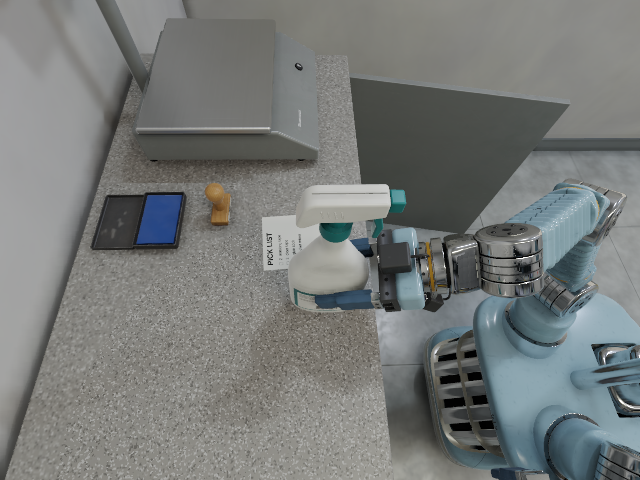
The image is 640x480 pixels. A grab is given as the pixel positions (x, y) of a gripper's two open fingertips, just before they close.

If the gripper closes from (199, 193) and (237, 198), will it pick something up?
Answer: Yes

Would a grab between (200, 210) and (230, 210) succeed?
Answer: No

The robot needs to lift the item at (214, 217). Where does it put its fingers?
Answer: [[202, 198], [232, 198]]

